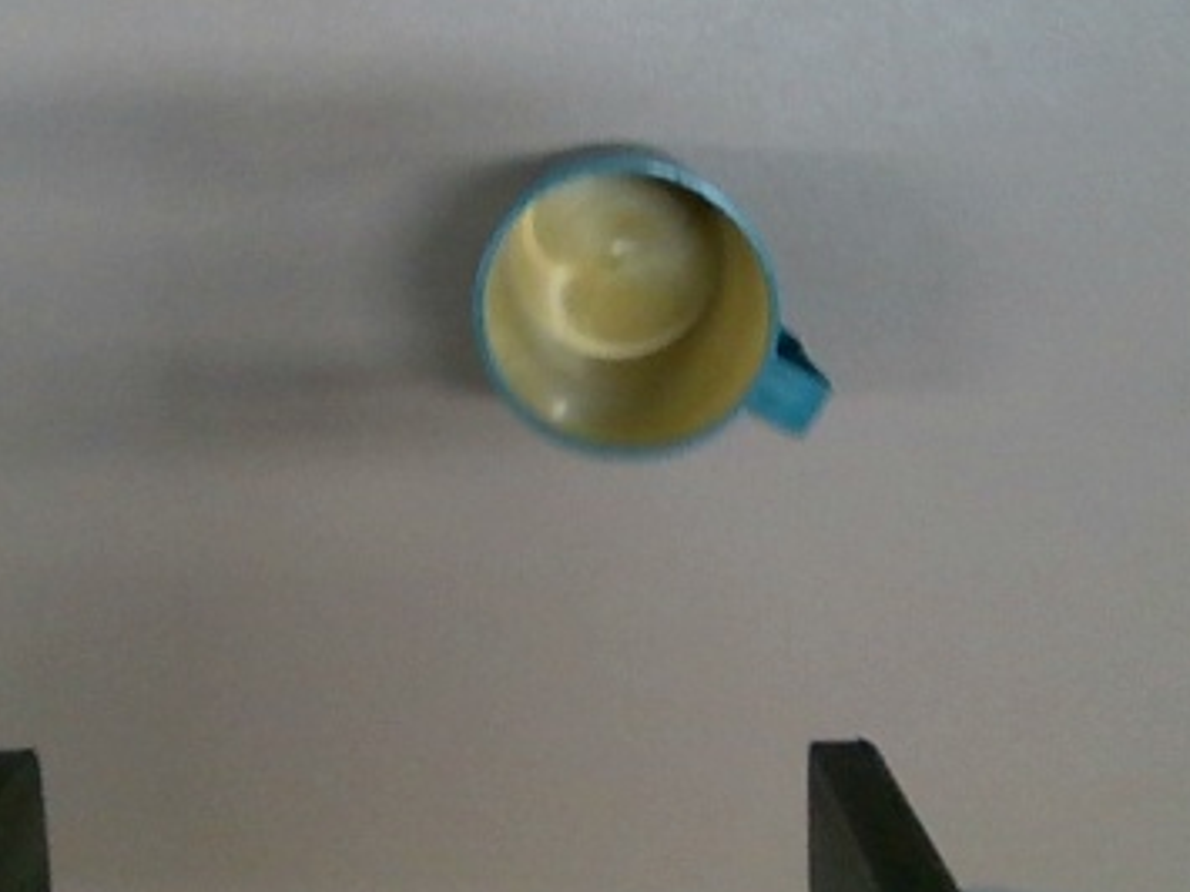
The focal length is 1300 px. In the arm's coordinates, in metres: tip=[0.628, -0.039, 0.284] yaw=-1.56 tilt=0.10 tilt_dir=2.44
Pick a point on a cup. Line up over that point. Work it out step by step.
Cup: pixel (631, 333)
Where the gripper would land: (530, 310)
Gap right in the picture: about 0.034 m
Gap up in the picture: about -0.010 m
Picture right, in the arm's axes = (cos(yaw), sin(yaw)) = (cos(-1.56), sin(-1.56)) = (0.011, -1.000)
Picture up, in the arm's axes = (-sin(yaw), cos(yaw)) = (1.000, 0.011)
Move = gap right * picture right + gap up * picture up = 0.034 * (0.011, -1.000) + (-0.010) * (1.000, 0.011) = (-0.010, -0.034) m
Target = tip + move = (0.628, -0.039) + (-0.010, -0.034) = (0.618, -0.073) m
Distance to move = sqrt((-0.010)^2 + (-0.034)^2) = 0.035 m
Lined up already (within 0.02 m)? 0.035 >= 0.02, so no
